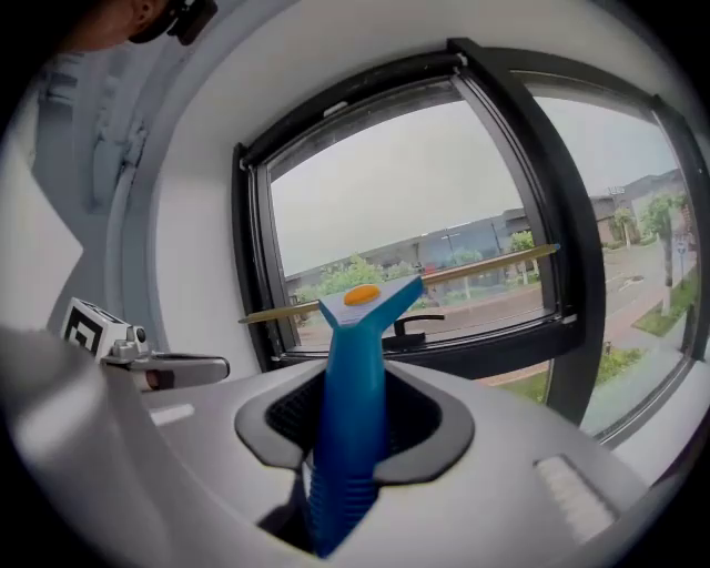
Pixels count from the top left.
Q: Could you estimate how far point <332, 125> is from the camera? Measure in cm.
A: That's 45.1 centimetres.
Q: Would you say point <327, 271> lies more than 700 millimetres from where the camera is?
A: No
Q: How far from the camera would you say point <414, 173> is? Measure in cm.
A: 40.3 centimetres from the camera.
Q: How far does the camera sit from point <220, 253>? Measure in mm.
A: 448 millimetres, roughly.
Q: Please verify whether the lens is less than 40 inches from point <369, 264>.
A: Yes
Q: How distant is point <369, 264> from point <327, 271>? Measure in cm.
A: That's roughly 13.9 centimetres.
